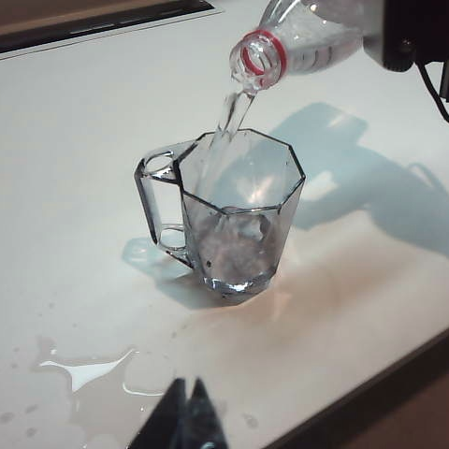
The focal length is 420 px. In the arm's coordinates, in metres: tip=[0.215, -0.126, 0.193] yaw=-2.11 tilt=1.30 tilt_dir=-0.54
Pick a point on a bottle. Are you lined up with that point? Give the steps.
Bottle: pixel (303, 36)
Going straight down, the gripper lands: below the picture
Gap right in the picture ≈ 0.051 m
Gap up in the picture ≈ 0.219 m
Picture right, in the arm's axes = (cos(yaw), sin(yaw)) = (cos(-2.11), sin(-2.11)) = (-0.513, -0.858)
Picture up, in the arm's axes = (-sin(yaw), cos(yaw)) = (0.858, -0.513)
Move = gap right · picture right + gap up · picture up = 0.051 · (-0.513, -0.858) + 0.219 · (0.858, -0.513) = (0.162, -0.156) m
Target = tip + move = (0.215, -0.126) + (0.162, -0.156) = (0.377, -0.282) m
Distance to move = √(0.162² + (-0.156)²) = 0.225 m
Lined up (within 0.02 m)? 0.225 ≥ 0.02, so no
